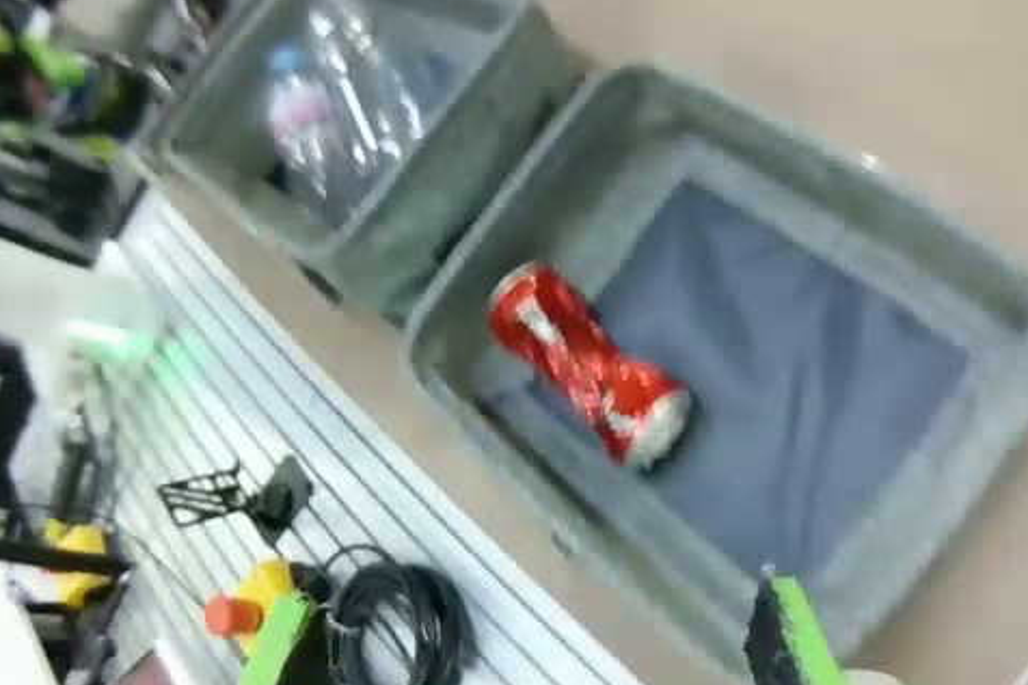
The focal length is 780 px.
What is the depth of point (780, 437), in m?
0.40
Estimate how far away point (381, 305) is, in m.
0.50
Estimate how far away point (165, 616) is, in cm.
81.6
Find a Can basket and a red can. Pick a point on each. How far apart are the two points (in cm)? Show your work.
Can basket: at (949, 327), depth ≈ 35.7 cm
Red can: at (586, 370), depth ≈ 41.2 cm
Offset in the image plane ≈ 18.4 cm
Depth offset = 41.2 - 35.7 = 5.5 cm
Straight-line distance = √(offset in the image plane² + depth offset²) = √(18.4² + 5.5²) = 19.2 cm
